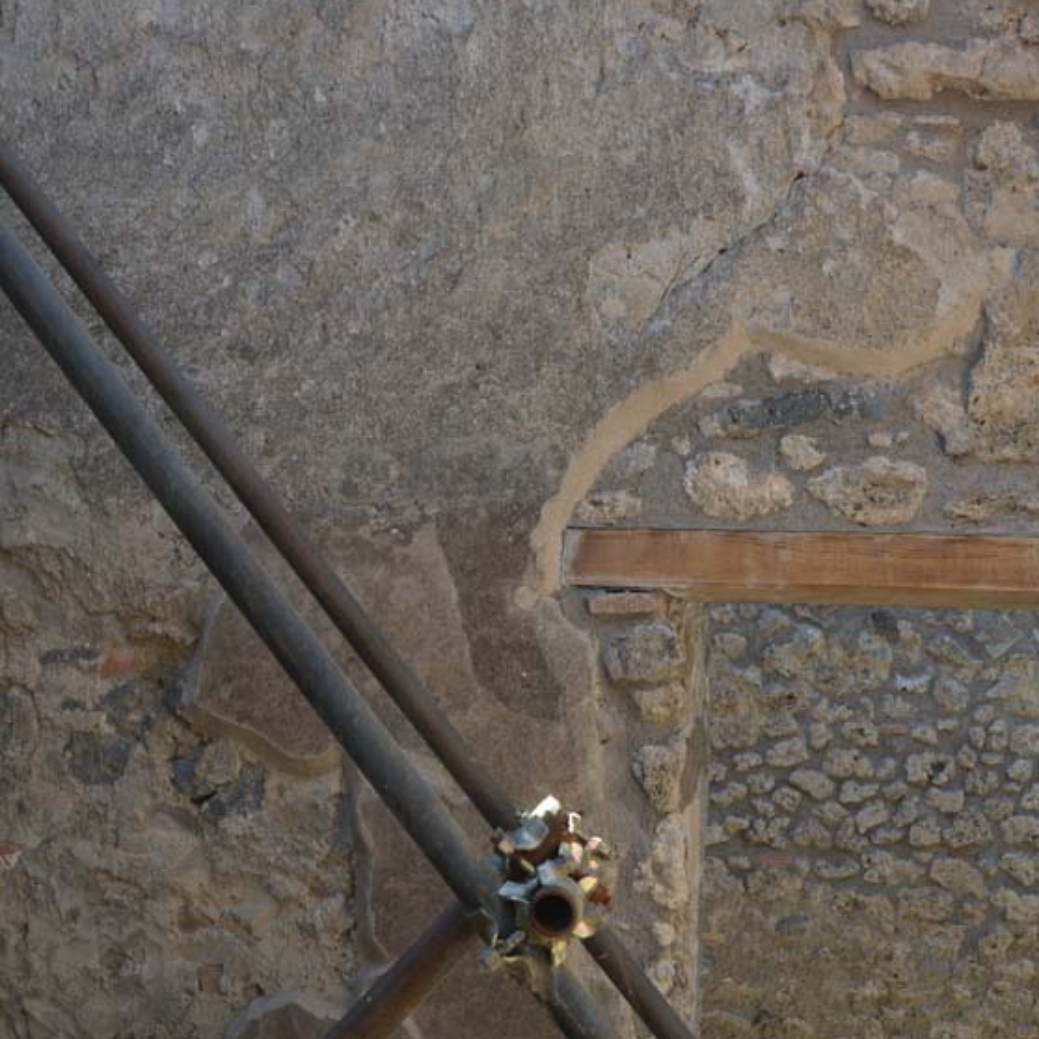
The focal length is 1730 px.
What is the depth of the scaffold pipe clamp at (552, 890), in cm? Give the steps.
Endpoints: (551, 796), (552, 965)
Physical span ≈ 18.2 cm
Apparent span = √((552 - 551)² + (965 - 796)²) = 169 px
Depth = focal length × physical span / apparent span = 1730 × 18.2 / 169 = 186.3 cm
